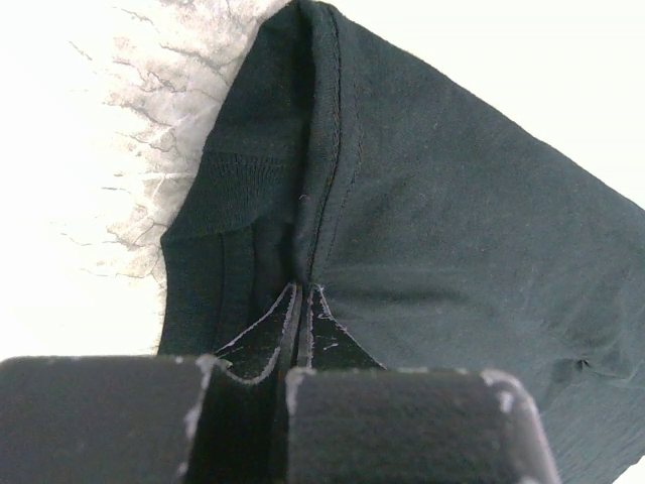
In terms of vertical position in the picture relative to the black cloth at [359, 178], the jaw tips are further down.
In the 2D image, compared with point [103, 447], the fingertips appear higher.
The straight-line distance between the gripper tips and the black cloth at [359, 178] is 47 millimetres.
